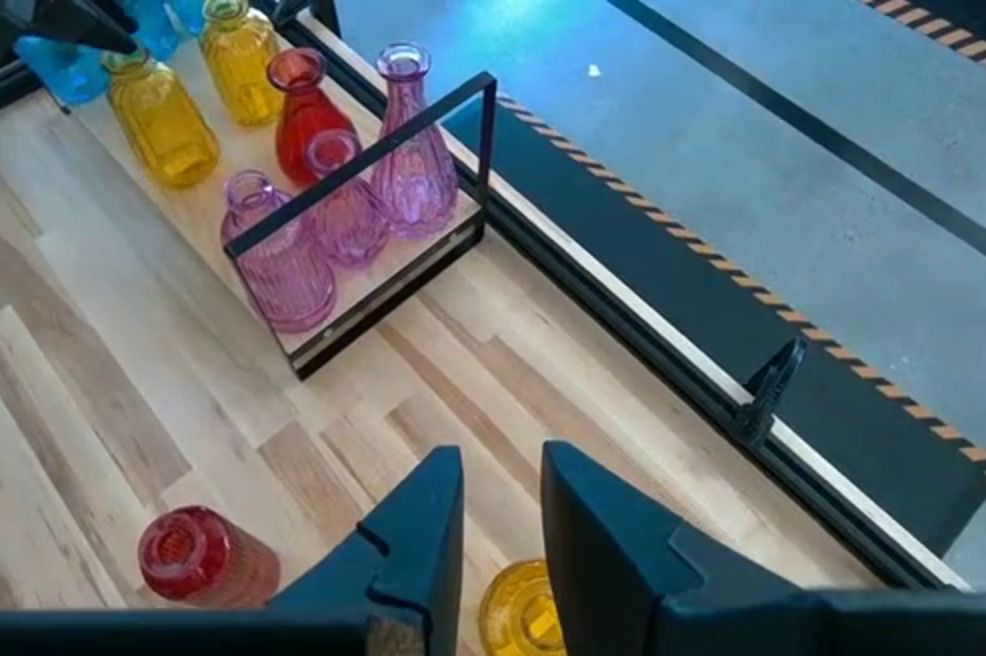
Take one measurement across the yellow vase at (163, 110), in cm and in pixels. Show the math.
Physical size ≈ 5.8 cm
Edges: (126, 133), (189, 95)
Size in the image = sqrt((189 - 126)^2 + (133 - 95)^2) = 74 px
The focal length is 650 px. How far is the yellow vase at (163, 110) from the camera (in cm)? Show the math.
Distance = focal length * physical size / size in the image = 650 * 5.8 / 74 = 50.9 cm
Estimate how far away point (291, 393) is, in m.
0.52
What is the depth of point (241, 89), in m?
0.55
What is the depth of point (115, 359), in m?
0.53
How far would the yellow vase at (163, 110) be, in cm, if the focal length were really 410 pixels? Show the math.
Distance = focal length * physical size / size in the image = 410 * 5.8 / 74 = 32.1 cm
